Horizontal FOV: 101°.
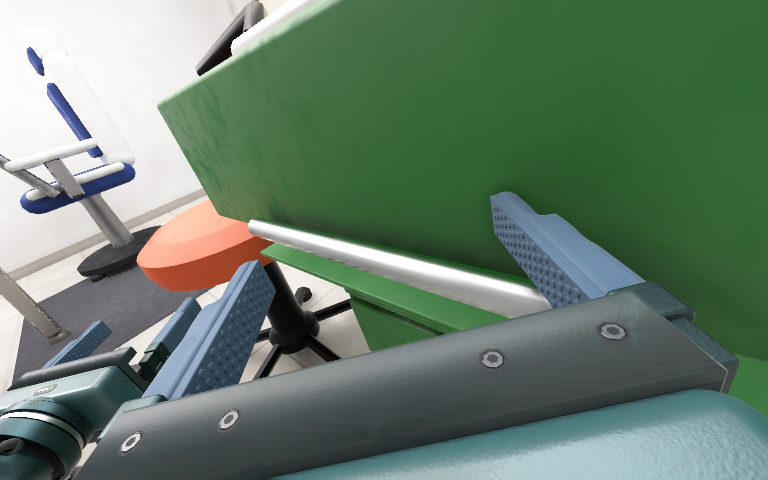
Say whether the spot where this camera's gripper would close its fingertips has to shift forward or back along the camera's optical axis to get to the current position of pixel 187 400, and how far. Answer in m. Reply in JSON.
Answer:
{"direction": "back", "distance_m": 0.085}

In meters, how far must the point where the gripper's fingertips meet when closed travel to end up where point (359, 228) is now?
0.12

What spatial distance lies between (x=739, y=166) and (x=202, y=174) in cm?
53.4

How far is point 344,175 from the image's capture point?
241 millimetres

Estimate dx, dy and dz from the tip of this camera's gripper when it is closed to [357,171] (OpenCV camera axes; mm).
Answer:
(-15, -52, 75)

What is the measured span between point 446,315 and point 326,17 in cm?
25.2

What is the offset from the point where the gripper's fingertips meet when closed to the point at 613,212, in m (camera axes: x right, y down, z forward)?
(0.098, -0.014, -0.021)

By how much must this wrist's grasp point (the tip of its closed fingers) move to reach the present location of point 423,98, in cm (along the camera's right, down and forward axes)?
(2.4, -7.5, 1.0)

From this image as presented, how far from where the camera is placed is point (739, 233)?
109 millimetres

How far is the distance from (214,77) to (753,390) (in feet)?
1.49

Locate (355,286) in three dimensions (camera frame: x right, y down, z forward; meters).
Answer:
(-0.035, 0.057, 0.390)

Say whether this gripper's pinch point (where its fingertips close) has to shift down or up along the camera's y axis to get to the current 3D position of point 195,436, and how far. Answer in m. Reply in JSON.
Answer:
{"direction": "down", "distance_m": 0.034}

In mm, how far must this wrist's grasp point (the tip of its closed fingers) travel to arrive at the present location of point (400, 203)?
70

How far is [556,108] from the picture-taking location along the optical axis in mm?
126

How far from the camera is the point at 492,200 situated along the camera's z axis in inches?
5.54

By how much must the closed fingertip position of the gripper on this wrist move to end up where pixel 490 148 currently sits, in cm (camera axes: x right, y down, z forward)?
(5.4, -4.7, 0.0)

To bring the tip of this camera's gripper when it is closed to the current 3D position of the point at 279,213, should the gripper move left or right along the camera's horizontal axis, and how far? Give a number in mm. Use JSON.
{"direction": "left", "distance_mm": 114}

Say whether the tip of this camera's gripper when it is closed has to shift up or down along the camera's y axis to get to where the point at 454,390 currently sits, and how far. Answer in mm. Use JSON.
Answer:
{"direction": "down", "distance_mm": 22}

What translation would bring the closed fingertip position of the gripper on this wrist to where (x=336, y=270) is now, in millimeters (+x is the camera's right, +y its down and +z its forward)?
(-61, 39, 283)

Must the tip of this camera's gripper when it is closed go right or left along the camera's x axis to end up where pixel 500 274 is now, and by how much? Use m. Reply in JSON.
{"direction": "right", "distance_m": 0.065}
